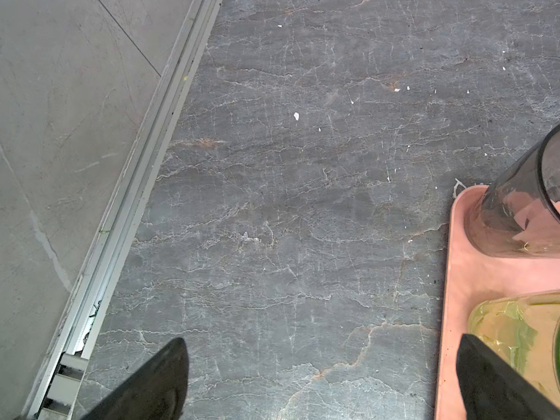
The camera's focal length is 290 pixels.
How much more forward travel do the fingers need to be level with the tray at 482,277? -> 161 mm
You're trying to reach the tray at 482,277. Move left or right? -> right
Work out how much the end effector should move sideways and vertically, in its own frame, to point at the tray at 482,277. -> right: 163 mm, down: 114 mm
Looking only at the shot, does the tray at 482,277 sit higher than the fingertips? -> yes
